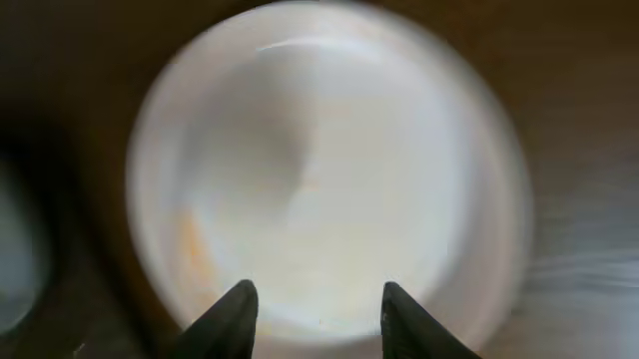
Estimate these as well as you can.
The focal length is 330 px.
- Say how far the tool tip is from the blurred top plate at pixel (319, 170). (in cm)
= 8.0
